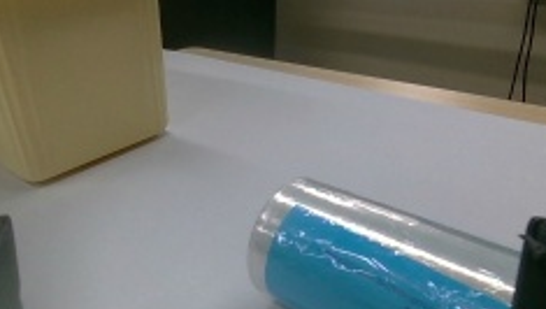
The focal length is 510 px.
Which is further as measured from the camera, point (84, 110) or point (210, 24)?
point (210, 24)

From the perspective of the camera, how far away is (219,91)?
1.756ft

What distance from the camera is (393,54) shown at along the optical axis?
5.340 ft

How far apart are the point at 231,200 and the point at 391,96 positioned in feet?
0.775

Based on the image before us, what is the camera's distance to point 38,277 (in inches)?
10.18

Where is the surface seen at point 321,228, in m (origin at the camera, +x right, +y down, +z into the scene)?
(0.019, 0.030, 0.202)

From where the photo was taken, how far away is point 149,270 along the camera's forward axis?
263 mm

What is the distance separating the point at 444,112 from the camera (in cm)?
45.8

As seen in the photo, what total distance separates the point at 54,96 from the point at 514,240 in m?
0.298

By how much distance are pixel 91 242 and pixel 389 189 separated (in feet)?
0.625

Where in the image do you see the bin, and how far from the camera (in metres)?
[40, 49], 0.323 metres

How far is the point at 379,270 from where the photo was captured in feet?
0.603

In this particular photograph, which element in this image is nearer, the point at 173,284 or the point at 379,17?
the point at 173,284

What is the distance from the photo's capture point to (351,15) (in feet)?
5.480

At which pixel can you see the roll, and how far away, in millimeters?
(410, 305), 174 millimeters

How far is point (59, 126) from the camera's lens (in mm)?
350

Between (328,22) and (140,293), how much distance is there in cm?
159.1

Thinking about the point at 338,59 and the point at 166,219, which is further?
the point at 338,59

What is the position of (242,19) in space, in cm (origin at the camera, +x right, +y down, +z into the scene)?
(-8.2, -34.2, 132.8)
